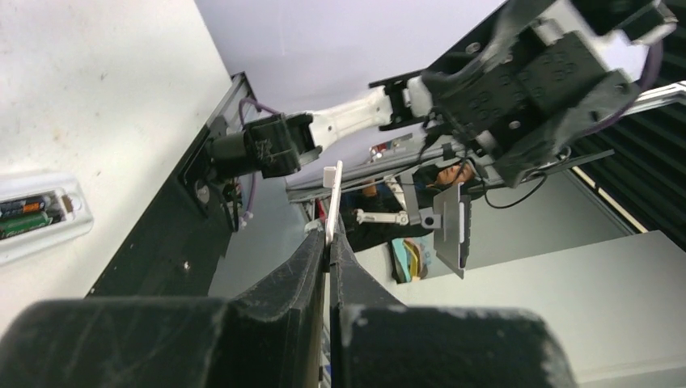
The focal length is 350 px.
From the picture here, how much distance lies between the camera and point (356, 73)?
759 millimetres

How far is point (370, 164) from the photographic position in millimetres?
865

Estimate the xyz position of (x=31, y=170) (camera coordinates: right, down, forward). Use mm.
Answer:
(-217, -19, 243)

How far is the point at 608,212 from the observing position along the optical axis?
301.4cm

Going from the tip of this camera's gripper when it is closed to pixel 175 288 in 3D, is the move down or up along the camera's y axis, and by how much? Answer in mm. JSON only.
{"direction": "down", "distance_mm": 78}

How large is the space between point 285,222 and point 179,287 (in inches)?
17.01

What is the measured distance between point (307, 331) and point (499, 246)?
3301mm

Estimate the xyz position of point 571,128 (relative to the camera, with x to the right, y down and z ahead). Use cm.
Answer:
(13.3, -4.0, 20.0)

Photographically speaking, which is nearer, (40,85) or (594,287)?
(40,85)

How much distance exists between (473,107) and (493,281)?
2867 millimetres

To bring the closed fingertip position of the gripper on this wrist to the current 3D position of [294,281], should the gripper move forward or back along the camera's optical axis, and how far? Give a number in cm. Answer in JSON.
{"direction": "back", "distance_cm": 6.0}

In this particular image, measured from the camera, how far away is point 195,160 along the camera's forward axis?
0.453 m

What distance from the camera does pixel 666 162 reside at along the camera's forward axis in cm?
243.4

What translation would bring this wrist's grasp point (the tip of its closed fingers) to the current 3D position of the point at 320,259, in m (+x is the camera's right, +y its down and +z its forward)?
(-0.001, 0.003, -0.037)

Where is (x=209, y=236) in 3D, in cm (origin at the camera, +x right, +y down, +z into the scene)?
(-17.1, 5.0, 45.5)

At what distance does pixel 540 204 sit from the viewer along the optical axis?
325.1 centimetres

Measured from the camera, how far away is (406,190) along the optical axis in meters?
0.899

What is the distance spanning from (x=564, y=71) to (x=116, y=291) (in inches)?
14.99

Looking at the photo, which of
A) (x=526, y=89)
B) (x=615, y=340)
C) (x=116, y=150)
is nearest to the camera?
(x=526, y=89)

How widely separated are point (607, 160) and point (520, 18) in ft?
11.717

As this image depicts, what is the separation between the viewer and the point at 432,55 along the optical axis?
2.457 feet

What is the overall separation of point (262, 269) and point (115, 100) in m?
0.348

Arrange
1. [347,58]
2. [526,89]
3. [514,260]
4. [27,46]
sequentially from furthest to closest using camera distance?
[514,260]
[347,58]
[27,46]
[526,89]

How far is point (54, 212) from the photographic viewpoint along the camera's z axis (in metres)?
0.232

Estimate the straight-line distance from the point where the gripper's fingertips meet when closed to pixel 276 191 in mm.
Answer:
656

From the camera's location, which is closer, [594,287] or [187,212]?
[187,212]

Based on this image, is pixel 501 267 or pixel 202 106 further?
pixel 501 267
